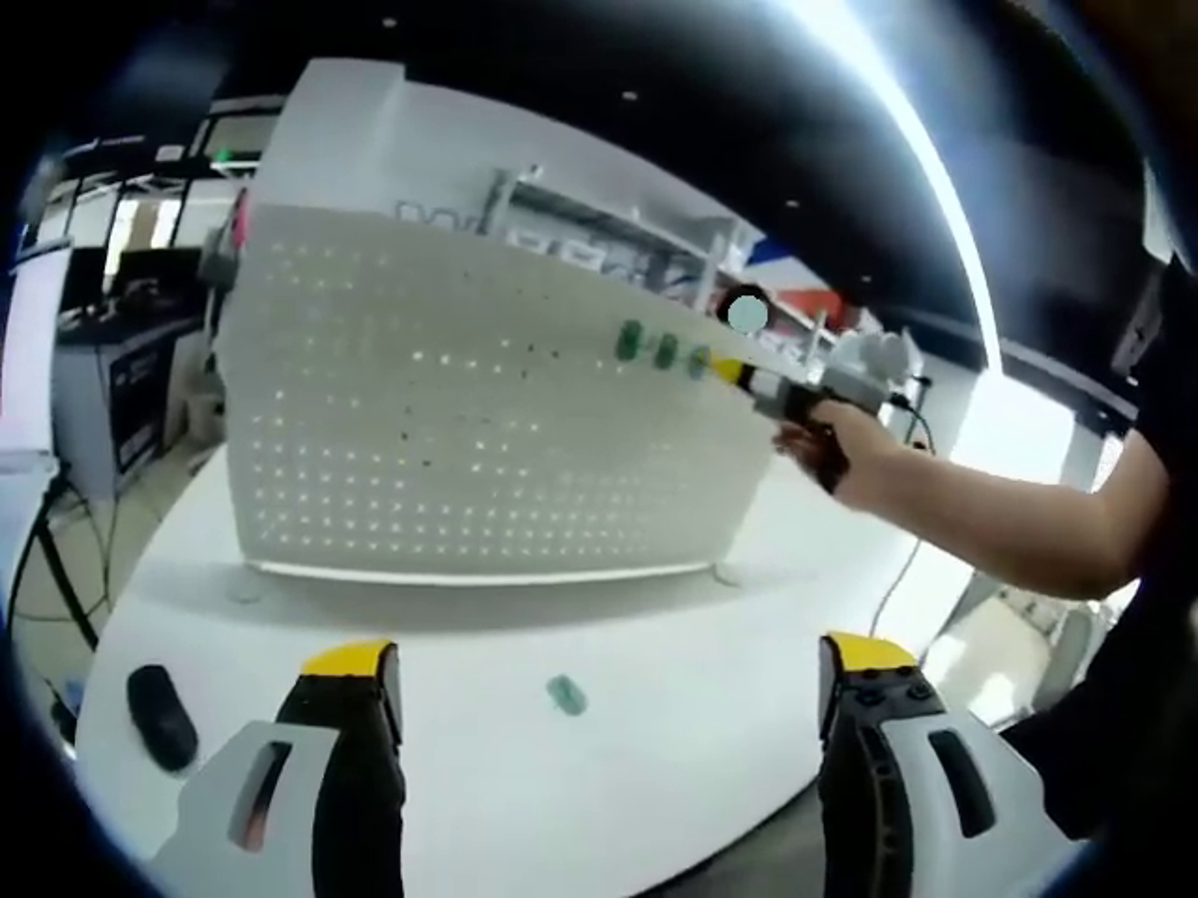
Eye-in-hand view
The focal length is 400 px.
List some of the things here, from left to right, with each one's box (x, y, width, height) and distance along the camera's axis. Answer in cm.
white pegboard: [221, 206, 556, 372]; 32.6 cm
metal shelving rack: [479, 170, 262, 141]; 177.6 cm
green plastic piece: [547, 675, 41, 42]; 33.0 cm
green plastic piece: [616, 320, 28, 41]; 40.3 cm
green plastic piece: [653, 333, 26, 37]; 42.8 cm
green plastic piece: [687, 346, 24, 34]; 45.6 cm

